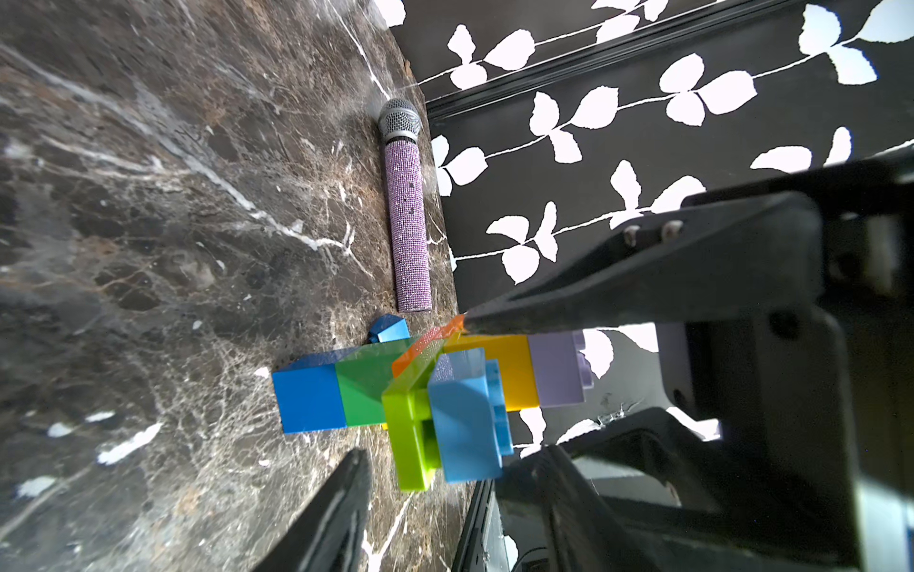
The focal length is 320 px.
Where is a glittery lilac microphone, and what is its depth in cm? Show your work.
Position in the image: (408, 218)
Endpoints: (397, 98), (419, 311)
Span in the image = √((419 − 397)² + (311 − 98)²) = 214 px
Physical span ≈ 23.0 cm
Distance from the camera = focal length × physical span / span in the image = 320 × 23.0 / 214 = 34.4 cm
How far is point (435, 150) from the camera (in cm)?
76.6
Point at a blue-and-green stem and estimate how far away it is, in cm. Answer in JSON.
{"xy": [306, 402], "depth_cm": 16.8}
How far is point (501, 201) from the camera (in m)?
0.72
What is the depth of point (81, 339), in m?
0.10
